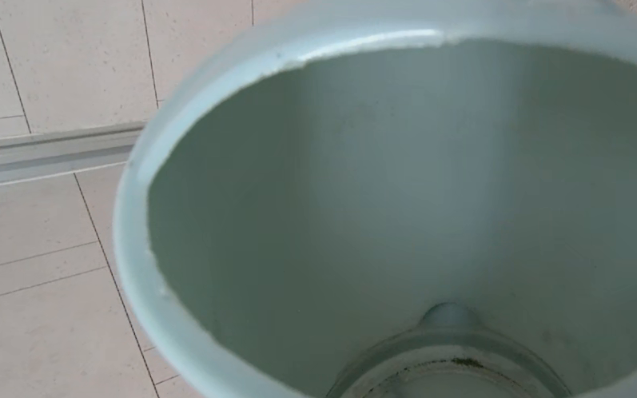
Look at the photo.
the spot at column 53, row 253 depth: 57.1 cm
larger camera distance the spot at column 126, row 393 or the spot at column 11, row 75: The spot at column 11, row 75
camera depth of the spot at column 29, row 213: 61.0 cm
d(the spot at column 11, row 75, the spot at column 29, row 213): 13.1 cm
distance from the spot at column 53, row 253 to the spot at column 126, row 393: 17.6 cm
